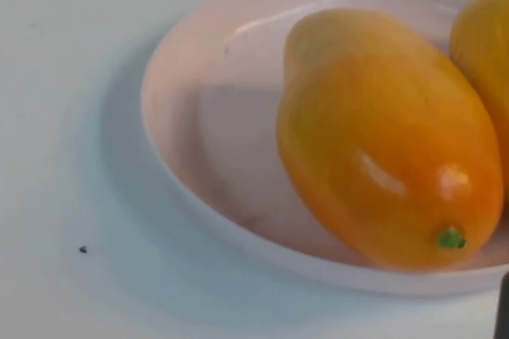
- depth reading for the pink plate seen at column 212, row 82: 342 millimetres
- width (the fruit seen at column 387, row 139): 64 millimetres
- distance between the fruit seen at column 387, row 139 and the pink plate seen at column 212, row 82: 125 millimetres
